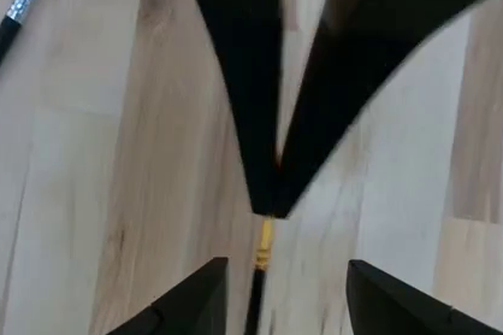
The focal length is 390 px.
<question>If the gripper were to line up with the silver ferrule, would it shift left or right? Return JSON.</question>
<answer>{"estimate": "left"}</answer>
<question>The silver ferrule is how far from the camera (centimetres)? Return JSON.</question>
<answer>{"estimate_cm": 19.7}</answer>
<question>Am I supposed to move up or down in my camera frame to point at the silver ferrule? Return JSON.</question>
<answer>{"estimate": "up"}</answer>
